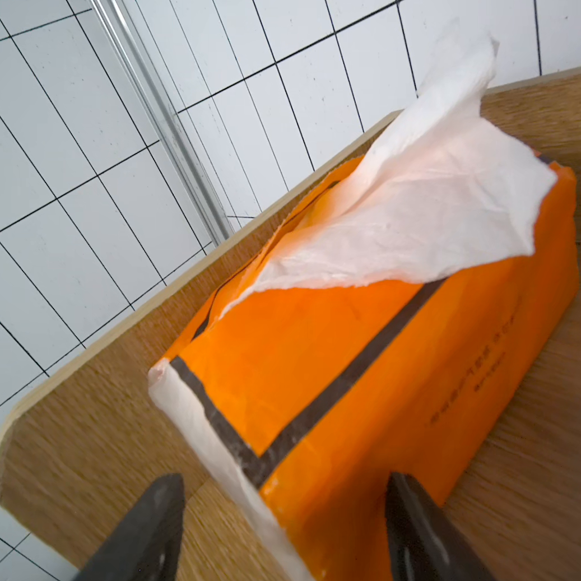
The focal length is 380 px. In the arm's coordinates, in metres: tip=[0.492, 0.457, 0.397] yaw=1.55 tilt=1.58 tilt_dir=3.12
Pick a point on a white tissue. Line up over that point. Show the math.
White tissue: at (435, 208)
Going straight down, the gripper lands at: (288, 495)
Offset right in the image ≈ 0.061 m
Offset up in the image ≈ 0.046 m
Image right, in the arm's axes = (cos(yaw), sin(yaw)) = (cos(1.55), sin(1.55)) = (0.021, 1.000)
Image up, in the arm's axes = (-sin(yaw), cos(yaw)) = (-1.000, 0.021)
Move = offset right × image right + offset up × image up = 0.061 × (0.021, 1.000) + 0.046 × (-1.000, 0.021) = (-0.045, 0.062) m
New position = tip + move = (0.492, 0.457) + (-0.045, 0.062) = (0.447, 0.519) m
Distance to move = √((-0.045)² + 0.062²) = 0.077 m
Lined up before moving (within 0.02 m)? 0.077 ≥ 0.02, so no
